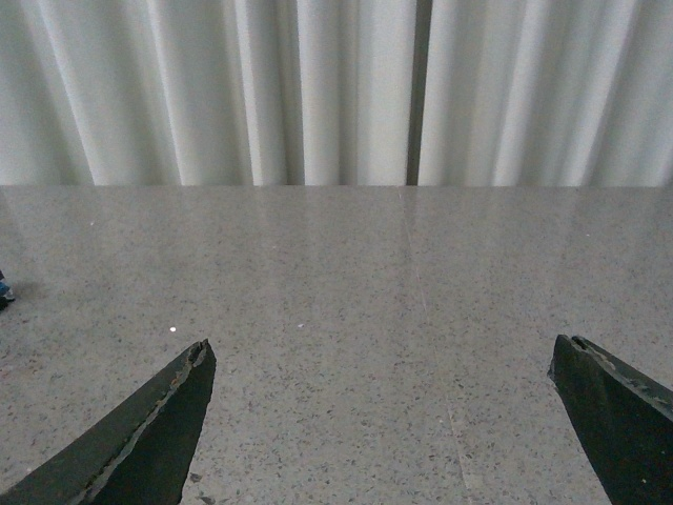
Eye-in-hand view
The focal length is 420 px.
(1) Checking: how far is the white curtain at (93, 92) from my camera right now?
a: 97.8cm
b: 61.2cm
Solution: b
